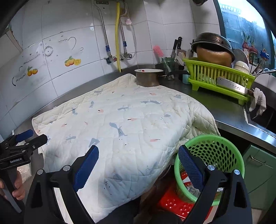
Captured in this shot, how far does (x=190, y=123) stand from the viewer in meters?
0.373

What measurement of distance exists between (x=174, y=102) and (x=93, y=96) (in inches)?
17.91

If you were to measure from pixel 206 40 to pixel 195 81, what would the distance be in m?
0.242

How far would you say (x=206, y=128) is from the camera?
36.0cm

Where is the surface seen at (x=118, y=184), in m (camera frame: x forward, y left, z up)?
(0.199, 0.041, -0.150)

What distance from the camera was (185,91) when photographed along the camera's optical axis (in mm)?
546

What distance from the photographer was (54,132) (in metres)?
0.381

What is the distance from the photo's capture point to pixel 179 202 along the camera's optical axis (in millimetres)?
343

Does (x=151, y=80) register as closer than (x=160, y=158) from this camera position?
No

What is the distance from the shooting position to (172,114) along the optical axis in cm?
37.2

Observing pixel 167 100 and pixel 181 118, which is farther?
pixel 167 100

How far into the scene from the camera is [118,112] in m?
0.436

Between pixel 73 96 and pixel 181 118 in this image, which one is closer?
pixel 181 118

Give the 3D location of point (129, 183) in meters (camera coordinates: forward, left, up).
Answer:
(0.205, 0.019, -0.150)

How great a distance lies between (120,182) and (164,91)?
481 mm

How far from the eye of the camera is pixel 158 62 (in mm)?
732

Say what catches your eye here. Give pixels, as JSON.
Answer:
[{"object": "bin", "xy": [215, 164]}, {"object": "worktop", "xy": [229, 113]}]

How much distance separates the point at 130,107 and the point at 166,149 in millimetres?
243
